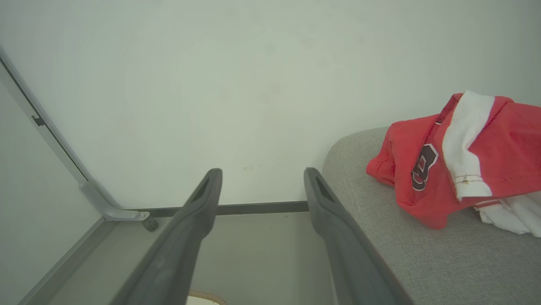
the surface at (277, 159) z-depth (centimetres): 61.9
the surface at (76, 13) distance to camera (centimetres): 45.4
the surface at (226, 192) camera range (centimetres): 72.0
the surface at (133, 67) depth (from camera) (centimetres): 51.6
Euclidean distance the surface at (89, 163) to the surface at (133, 67) (centimetres): 44.4
distance camera to the surface at (89, 163) (centimetres): 71.9
camera-to-surface at (161, 156) distance (centimetres): 66.6
